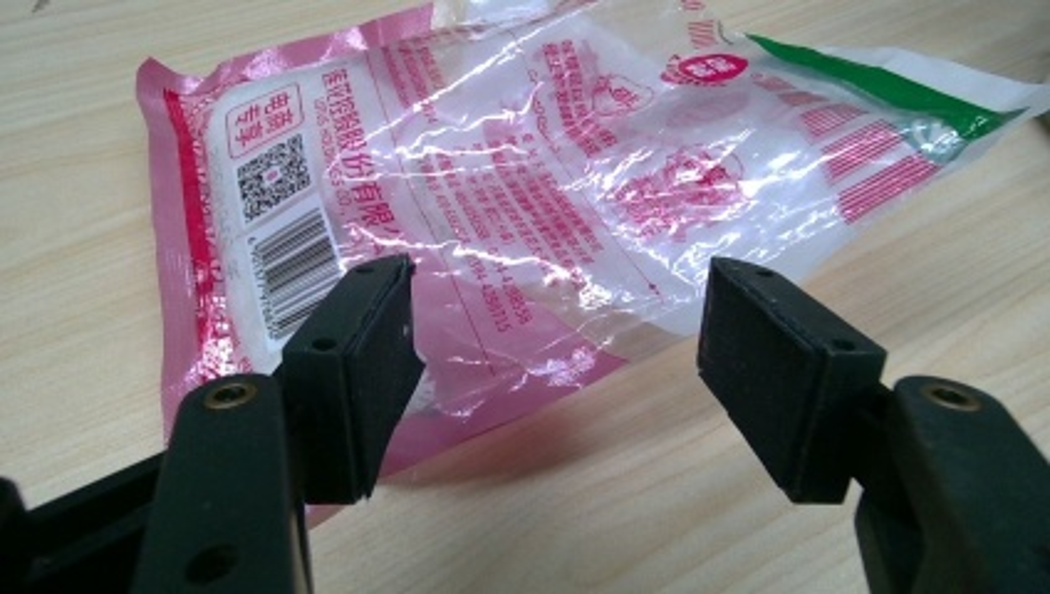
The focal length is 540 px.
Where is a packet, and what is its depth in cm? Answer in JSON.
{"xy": [573, 147], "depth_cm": 15.3}
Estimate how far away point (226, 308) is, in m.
0.132
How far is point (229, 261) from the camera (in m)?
0.138
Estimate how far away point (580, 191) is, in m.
0.145
